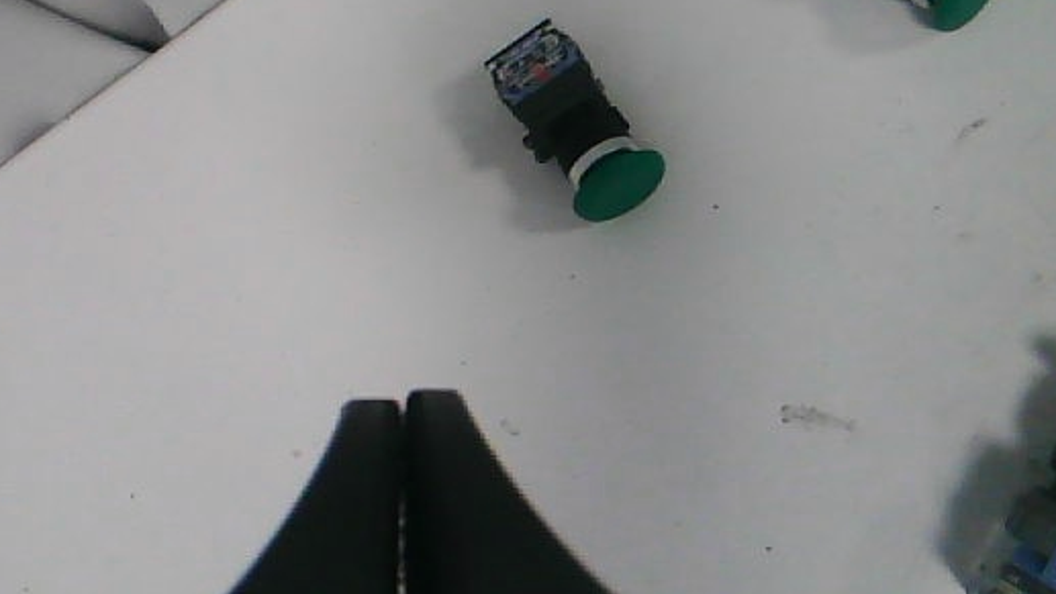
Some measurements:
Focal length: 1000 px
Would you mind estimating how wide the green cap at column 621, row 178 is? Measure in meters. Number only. 0.037
